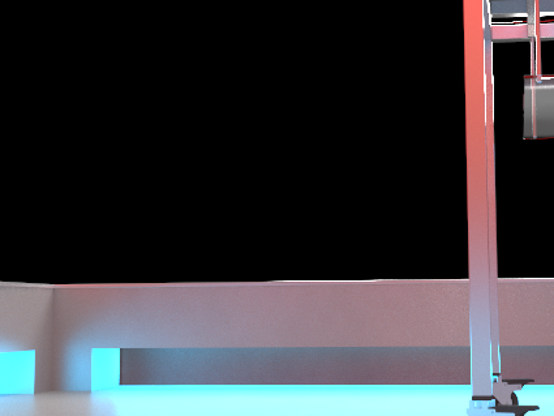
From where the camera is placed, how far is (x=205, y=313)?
277cm

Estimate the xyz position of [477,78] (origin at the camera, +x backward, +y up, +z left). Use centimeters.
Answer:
(-146, 17, -26)

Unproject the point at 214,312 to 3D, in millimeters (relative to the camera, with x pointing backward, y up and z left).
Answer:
(-2768, -246, 146)

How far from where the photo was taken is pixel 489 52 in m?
1.99

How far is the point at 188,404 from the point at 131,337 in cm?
50

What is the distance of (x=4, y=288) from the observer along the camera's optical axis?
2.59 m

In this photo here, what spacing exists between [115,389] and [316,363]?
49 centimetres

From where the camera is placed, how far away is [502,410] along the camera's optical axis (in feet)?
4.63

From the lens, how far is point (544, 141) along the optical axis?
135 inches

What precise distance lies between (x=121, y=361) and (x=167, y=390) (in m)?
0.27

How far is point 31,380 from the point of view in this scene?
2741 millimetres

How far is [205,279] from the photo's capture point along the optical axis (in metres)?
3.61

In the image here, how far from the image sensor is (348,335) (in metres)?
2.70

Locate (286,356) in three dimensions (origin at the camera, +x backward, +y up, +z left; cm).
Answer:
(-293, -37, -2)

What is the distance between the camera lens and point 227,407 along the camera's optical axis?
2259mm
